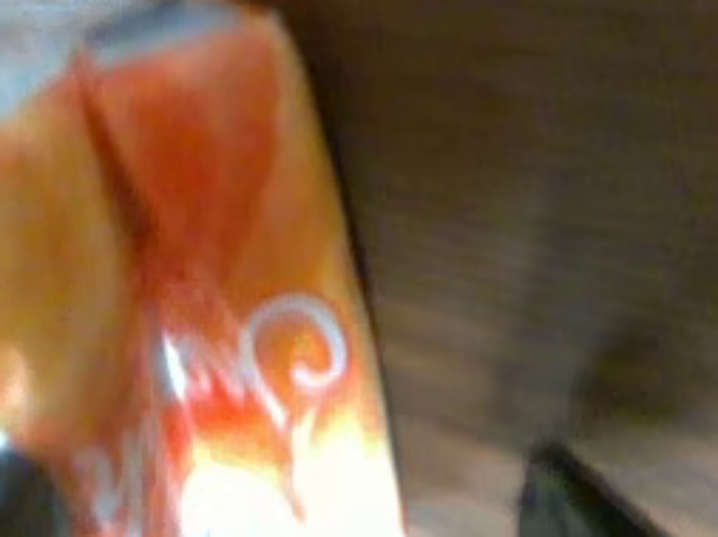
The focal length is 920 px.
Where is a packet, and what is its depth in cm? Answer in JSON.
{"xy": [191, 63], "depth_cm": 8.2}
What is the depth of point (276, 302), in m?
0.090
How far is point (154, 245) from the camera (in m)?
0.088
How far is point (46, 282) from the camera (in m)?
0.081
